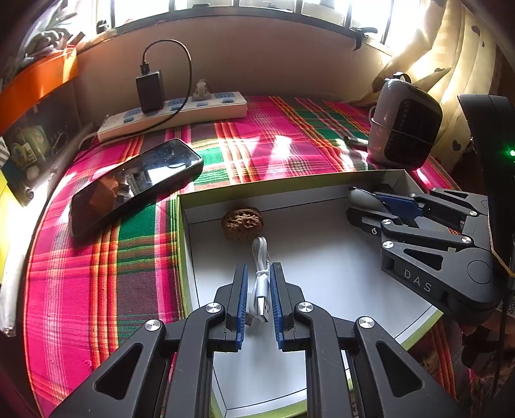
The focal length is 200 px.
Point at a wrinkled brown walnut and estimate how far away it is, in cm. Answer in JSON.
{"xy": [242, 223], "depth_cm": 13.5}
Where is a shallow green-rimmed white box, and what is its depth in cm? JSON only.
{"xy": [322, 257], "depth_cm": 14.9}
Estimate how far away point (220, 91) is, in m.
0.380
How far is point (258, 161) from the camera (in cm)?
21.6
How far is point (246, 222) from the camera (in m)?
0.136
